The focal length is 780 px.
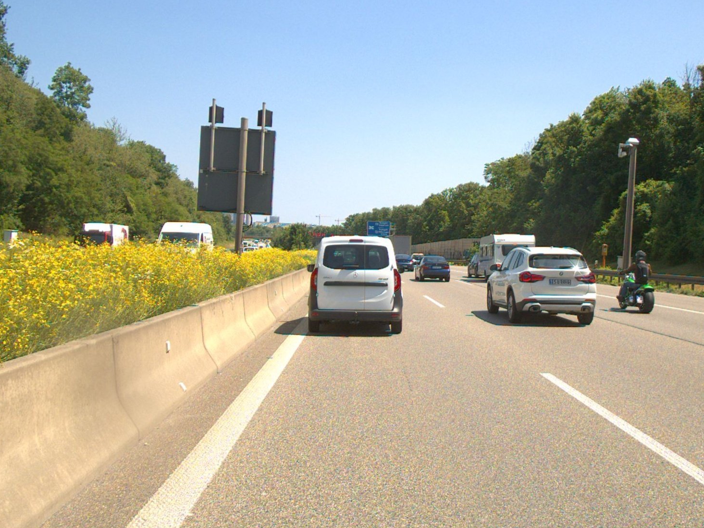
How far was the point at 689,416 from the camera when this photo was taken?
24.0ft

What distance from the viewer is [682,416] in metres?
7.38

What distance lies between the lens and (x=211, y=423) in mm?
6999

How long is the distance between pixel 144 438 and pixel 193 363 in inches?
96.0

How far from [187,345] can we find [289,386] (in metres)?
1.23

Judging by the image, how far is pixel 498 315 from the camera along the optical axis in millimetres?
19106

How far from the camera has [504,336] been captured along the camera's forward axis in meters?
14.4

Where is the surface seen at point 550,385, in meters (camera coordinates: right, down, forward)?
(2.34, 1.36, 9.04)

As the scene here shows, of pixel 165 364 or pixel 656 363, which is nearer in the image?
pixel 165 364

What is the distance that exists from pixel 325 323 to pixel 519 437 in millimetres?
8258

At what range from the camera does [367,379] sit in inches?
372

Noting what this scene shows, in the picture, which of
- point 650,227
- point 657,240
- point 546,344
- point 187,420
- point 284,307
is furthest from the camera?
point 650,227

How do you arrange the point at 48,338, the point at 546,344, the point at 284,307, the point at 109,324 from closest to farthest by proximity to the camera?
the point at 48,338, the point at 109,324, the point at 546,344, the point at 284,307

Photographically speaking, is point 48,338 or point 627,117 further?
point 627,117

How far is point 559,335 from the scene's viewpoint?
577 inches

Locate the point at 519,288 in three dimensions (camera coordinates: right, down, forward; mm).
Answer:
(3663, 511, 16873)

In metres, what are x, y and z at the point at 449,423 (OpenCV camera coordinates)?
(0.88, 1.37, 7.01)

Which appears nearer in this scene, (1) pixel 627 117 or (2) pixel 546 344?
(2) pixel 546 344

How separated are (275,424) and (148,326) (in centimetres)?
146

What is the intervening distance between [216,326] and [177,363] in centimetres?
231

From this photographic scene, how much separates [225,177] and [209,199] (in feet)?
2.09

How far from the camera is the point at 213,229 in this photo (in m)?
39.2

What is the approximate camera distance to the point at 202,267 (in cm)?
1160
